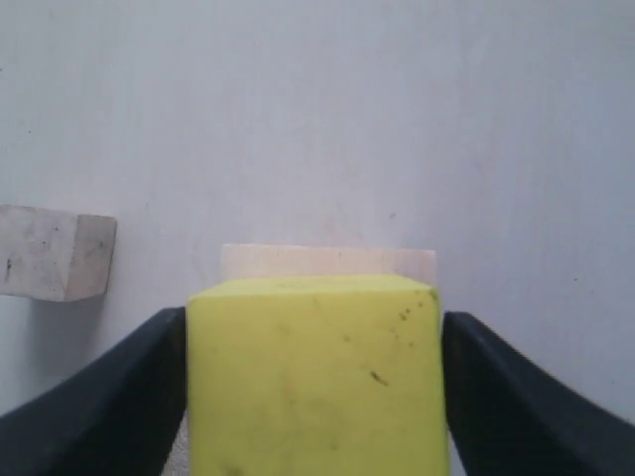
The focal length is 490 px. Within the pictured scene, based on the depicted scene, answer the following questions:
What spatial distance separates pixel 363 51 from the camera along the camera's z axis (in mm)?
260

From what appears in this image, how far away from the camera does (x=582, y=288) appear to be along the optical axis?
25.2cm

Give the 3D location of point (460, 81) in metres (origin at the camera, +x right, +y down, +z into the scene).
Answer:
(0.076, -0.071, 0.259)

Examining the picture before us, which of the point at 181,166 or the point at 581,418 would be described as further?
the point at 181,166

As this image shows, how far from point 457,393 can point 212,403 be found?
0.053 metres

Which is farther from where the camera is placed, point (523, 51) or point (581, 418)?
point (523, 51)

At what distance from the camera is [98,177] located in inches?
10.13

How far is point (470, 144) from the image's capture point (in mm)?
257

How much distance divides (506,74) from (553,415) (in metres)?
0.221

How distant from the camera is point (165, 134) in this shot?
258mm

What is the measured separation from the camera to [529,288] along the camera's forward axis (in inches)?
9.92

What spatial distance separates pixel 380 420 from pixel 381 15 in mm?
217

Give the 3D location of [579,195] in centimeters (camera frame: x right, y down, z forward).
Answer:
(13.6, -1.0, 25.5)

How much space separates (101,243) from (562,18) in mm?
264

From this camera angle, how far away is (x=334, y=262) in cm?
17.7

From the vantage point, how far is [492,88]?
259 mm

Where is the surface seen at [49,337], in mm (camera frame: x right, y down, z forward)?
(-136, 62, 252)

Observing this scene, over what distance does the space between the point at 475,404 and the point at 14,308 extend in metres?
0.243

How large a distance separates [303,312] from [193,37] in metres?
0.201

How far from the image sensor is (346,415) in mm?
108
